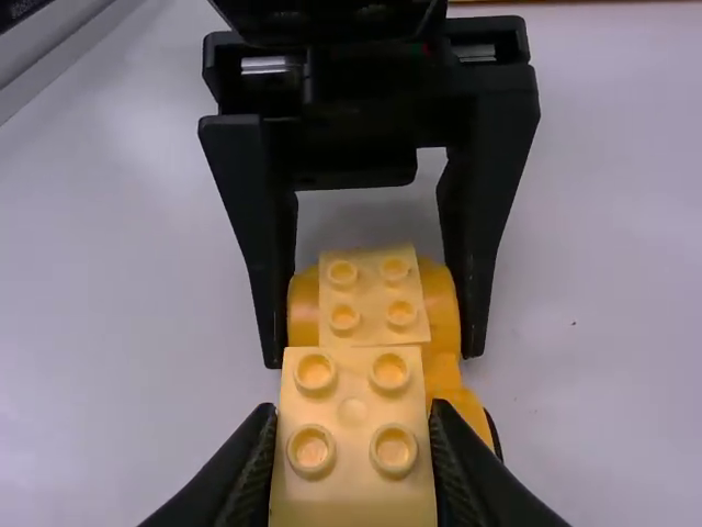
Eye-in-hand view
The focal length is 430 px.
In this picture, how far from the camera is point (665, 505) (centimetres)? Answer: Approximately 12.4 cm
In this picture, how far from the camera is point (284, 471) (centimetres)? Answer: Approximately 8.6 cm
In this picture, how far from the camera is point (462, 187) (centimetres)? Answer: Approximately 14.1 cm
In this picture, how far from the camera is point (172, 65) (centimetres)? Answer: Approximately 33.4 cm
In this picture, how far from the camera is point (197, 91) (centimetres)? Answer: Approximately 30.4 cm
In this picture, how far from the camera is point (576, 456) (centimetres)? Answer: Approximately 13.4 cm
